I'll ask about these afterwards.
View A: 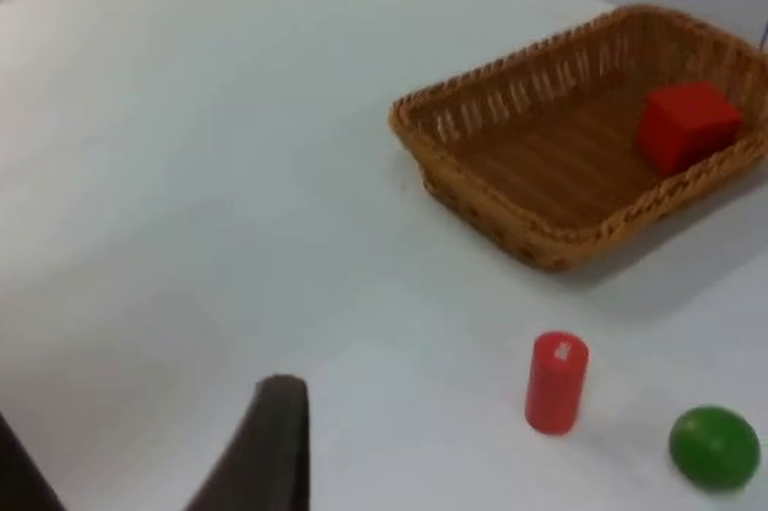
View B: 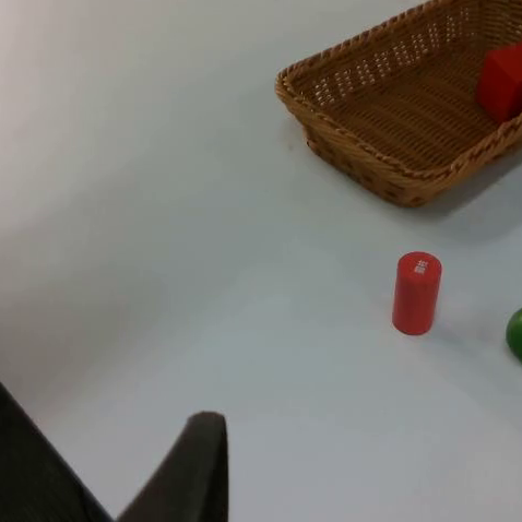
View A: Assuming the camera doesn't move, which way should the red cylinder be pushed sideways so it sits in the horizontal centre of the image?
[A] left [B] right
[A]
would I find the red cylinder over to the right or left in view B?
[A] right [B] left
[A]
